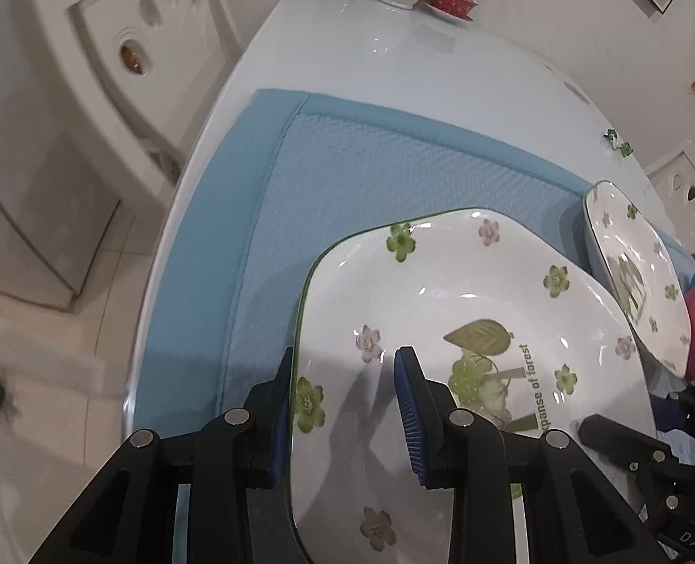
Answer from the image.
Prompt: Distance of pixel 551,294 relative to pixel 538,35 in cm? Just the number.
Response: 83.2

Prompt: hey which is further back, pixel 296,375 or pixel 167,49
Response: pixel 167,49

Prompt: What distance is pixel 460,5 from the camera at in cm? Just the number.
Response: 43.9

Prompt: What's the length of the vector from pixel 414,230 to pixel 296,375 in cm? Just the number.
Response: 7.9

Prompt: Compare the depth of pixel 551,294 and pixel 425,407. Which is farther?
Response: pixel 551,294

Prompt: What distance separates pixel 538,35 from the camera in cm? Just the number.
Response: 53.5

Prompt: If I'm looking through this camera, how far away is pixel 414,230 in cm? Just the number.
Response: 13.6

